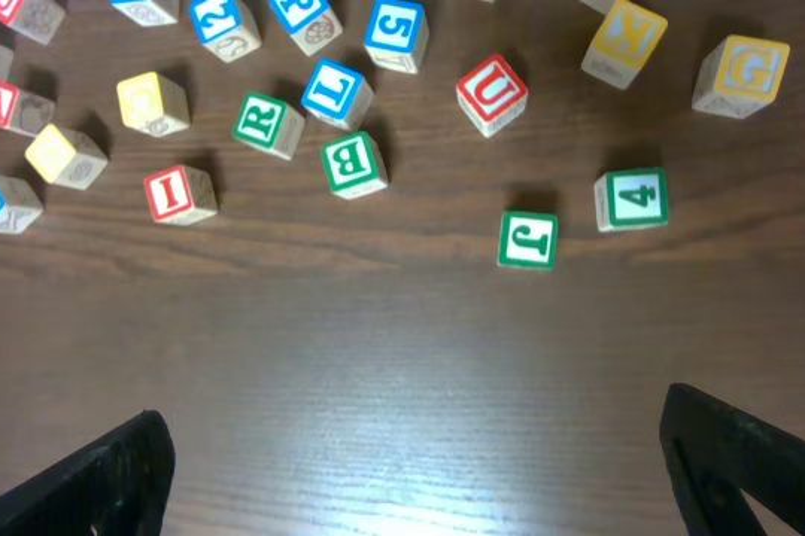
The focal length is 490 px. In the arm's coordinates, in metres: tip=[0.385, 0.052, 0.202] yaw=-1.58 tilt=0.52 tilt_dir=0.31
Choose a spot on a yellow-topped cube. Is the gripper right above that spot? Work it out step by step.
Yellow-topped cube: pixel (66, 157)
Going straight down, the gripper lands at: (462, 342)
Error right in the picture: about -0.261 m
Error up in the picture: about 0.119 m
Picture right, in the arm's axes = (cos(yaw), sin(yaw)) = (cos(-1.58), sin(-1.58)) = (-0.009, -1.000)
Picture up, in the arm's axes = (-sin(yaw), cos(yaw)) = (1.000, -0.009)
Move = error right * picture right + error up * picture up = -0.261 * (-0.009, -1.000) + 0.119 * (1.000, -0.009) = (0.121, 0.260) m
Goal = tip + move = (0.385, 0.052) + (0.121, 0.260) = (0.506, 0.312) m
Distance to move = sqrt(0.121^2 + 0.260^2) = 0.287 m
Lined up (within 0.02 m)? 0.287 >= 0.02, so no
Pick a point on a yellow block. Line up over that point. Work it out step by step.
Yellow block: pixel (755, 58)
Going straight down, the gripper lands at: (462, 342)
Error right in the picture: about 0.152 m
Error up in the picture: about 0.151 m
Picture right, in the arm's axes = (cos(yaw), sin(yaw)) = (cos(-1.58), sin(-1.58)) = (-0.009, -1.000)
Picture up, in the arm's axes = (-sin(yaw), cos(yaw)) = (1.000, -0.009)
Move = error right * picture right + error up * picture up = 0.152 * (-0.009, -1.000) + 0.151 * (1.000, -0.009) = (0.150, -0.153) m
Goal = tip + move = (0.385, 0.052) + (0.150, -0.153) = (0.535, -0.101) m
Distance to move = sqrt(0.150^2 + (-0.153)^2) = 0.214 m
Lined up already (within 0.02 m)? 0.214 >= 0.02, so no
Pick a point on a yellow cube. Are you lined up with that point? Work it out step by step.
Yellow cube: pixel (152, 97)
Going straight down, the gripper lands at: (462, 342)
Error right in the picture: about -0.195 m
Error up in the picture: about 0.154 m
Picture right, in the arm's axes = (cos(yaw), sin(yaw)) = (cos(-1.58), sin(-1.58)) = (-0.009, -1.000)
Picture up, in the arm's axes = (-sin(yaw), cos(yaw)) = (1.000, -0.009)
Move = error right * picture right + error up * picture up = -0.195 * (-0.009, -1.000) + 0.154 * (1.000, -0.009) = (0.156, 0.194) m
Goal = tip + move = (0.385, 0.052) + (0.156, 0.194) = (0.541, 0.246) m
Distance to move = sqrt(0.156^2 + 0.194^2) = 0.249 m
Lined up (within 0.02 m)? 0.249 >= 0.02, so no
